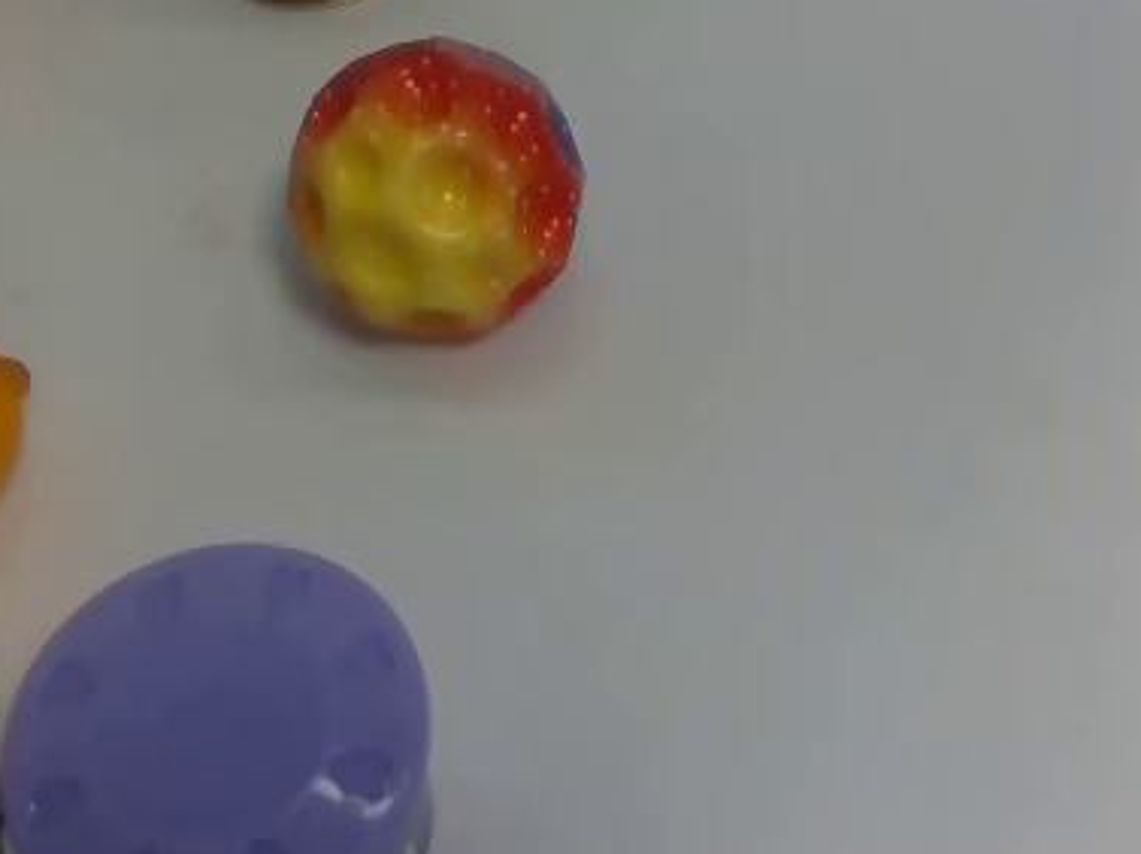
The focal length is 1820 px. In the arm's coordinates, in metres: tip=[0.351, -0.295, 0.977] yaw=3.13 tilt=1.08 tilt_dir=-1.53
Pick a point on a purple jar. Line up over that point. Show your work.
Purple jar: at (219, 731)
Going straight down, the gripper lands: below the image
Offset right in the image ≈ -0.094 m
Offset up in the image ≈ 0.090 m
Image right, in the arm's axes = (cos(yaw), sin(yaw)) = (cos(3.13), sin(3.13)) = (-1.000, 0.012)
Image up, in the arm's axes = (-sin(yaw), cos(yaw)) = (-0.012, -1.000)
Move = offset right * image right + offset up * image up = -0.094 * (-1.000, 0.012) + 0.090 * (-0.012, -1.000) = (0.093, -0.091) m
Target = tip + move = (0.351, -0.295) + (0.093, -0.091) = (0.444, -0.386) m
Distance to move = sqrt(0.093^2 + (-0.091)^2) = 0.130 m
Lined up already (within 0.02 m)? 0.130 >= 0.02, so no
